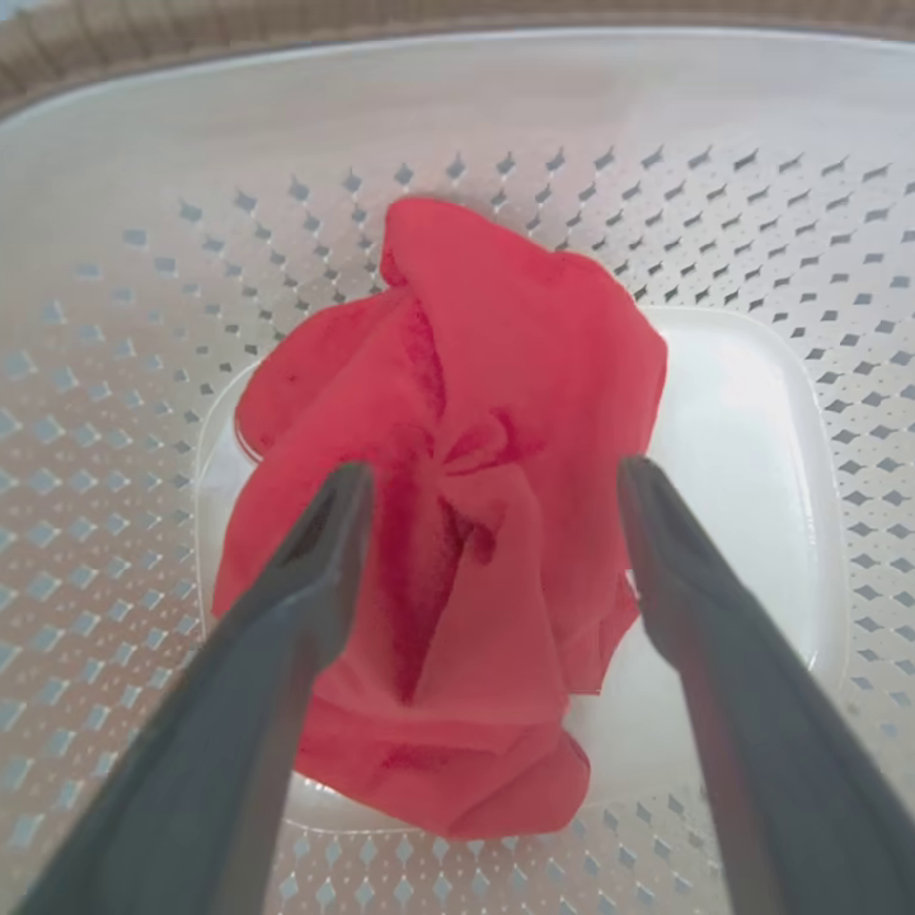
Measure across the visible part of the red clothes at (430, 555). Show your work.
Actual size ≈ 16.4 cm
Edges: (398, 818), (472, 212)
Apparent size = sqrt((472 - 398)^2 + (818 - 212)^2) = 611 px
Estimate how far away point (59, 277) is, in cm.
14.0
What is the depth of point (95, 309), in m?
0.15
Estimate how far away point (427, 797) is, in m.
0.17
